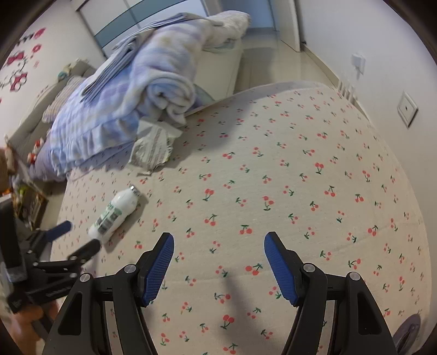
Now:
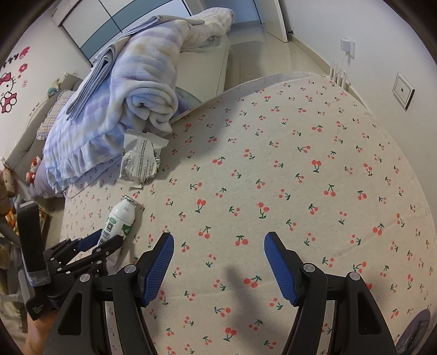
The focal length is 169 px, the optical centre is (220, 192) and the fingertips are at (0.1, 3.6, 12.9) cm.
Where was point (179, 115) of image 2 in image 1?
[193, 110]
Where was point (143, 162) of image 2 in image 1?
[155, 150]
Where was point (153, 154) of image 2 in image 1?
[166, 143]
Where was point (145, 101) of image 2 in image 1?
[165, 91]
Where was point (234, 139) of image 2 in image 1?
[245, 137]
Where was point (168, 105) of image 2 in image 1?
[185, 98]
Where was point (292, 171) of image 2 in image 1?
[297, 170]
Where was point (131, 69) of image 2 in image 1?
[156, 59]
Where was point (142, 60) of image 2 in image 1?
[167, 52]
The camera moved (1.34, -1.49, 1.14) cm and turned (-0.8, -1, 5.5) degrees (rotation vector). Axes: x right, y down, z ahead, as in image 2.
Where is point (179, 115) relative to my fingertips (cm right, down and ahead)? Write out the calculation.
Match in image 1: (193, 110)
Lens distortion: small
Corrected for the turn = (193, 110) rotated by (0.8, 1, -5.5) degrees = (188, 110)
Shift in x = 188 − 179 = 9 px, too small to triangulate
Depth ≈ 28.9 cm
Right of the camera ≈ -7.7 cm
Down from the camera ≈ -14.5 cm
From the fingertips = (right, down, depth) − fingertips = (-7.7, -14.5, 28.9) − (0.1, 3.6, 12.9) = (-7.8, -18.1, 16.0) cm
If I closed now, would that point be between the fingertips? no
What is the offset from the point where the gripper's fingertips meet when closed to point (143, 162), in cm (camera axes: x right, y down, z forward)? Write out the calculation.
Match in image 1: (155, 150)
Lens distortion: too large to triangulate
Depth ≈ 23.7 cm
Right of the camera ≈ -11.7 cm
Down from the camera ≈ -4.5 cm
From the fingertips = (right, down, depth) − fingertips = (-11.7, -4.5, 23.7) − (0.1, 3.6, 12.9) = (-11.8, -8.1, 10.8) cm
If I closed now, would that point be between the fingertips? no
